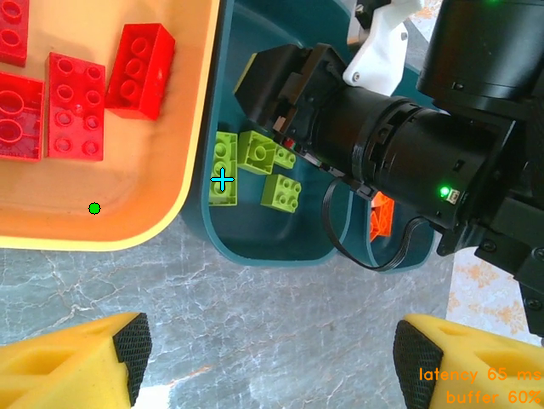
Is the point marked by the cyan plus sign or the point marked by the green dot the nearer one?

the point marked by the green dot

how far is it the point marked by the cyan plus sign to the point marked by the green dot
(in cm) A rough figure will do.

roughly 11cm

